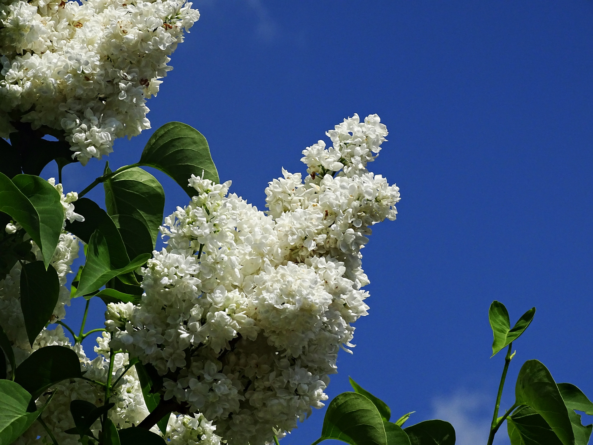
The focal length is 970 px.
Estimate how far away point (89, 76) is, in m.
0.843
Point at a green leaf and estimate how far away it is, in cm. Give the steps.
Position in the image: (43, 211)
Edge pixels: (32, 175), (52, 256)
Size in the image = √((52 - 32)² + (256 - 175)²) = 83 px
Actual size ≈ 6.3 cm
Depth = focal length × actual size / size in the image = 970 × 6.3 / 83 = 73.6 cm
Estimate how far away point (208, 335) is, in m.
0.692
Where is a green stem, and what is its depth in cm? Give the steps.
Position in the image: (106, 179)
Edge pixels: (78, 193), (138, 164)
Size in the image = √((138 - 78)² + (193 - 164)²) = 67 px
Actual size ≈ 6.3 cm
Depth = focal length × actual size / size in the image = 970 × 6.3 / 67 = 91.2 cm
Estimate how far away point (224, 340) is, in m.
0.695
